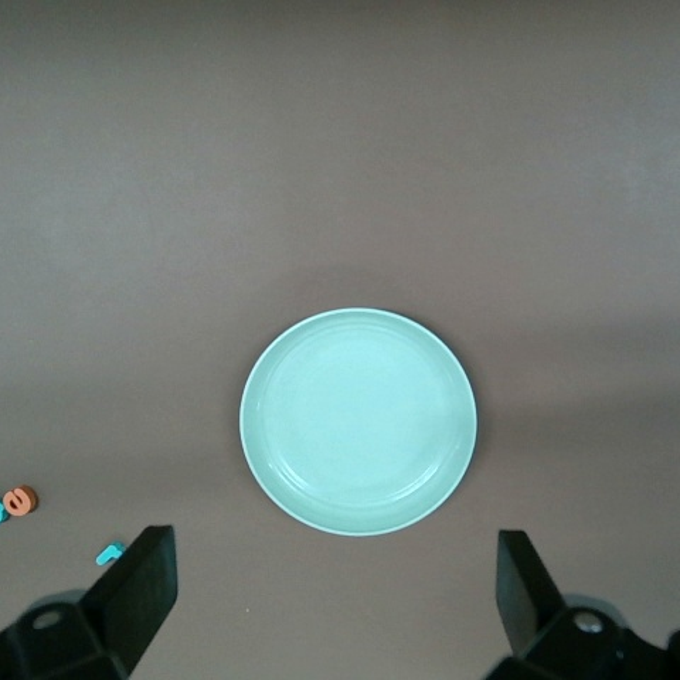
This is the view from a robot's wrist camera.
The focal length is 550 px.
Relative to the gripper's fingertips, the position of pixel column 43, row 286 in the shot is higher.
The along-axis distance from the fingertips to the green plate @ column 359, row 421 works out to 31.3 cm.
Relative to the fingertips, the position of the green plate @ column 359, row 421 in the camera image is higher.
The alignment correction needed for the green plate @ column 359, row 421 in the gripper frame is 0.2 cm left and 4.6 cm down.
